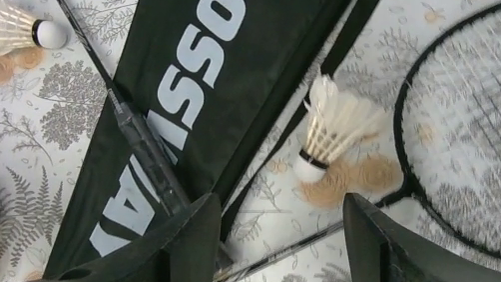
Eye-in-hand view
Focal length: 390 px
### How far is the bag seen at (230, 29) from the end effector fingertips?
(A) 77.9 centimeters
(B) 24.6 centimeters
(C) 13.8 centimeters
(D) 43.8 centimeters
B

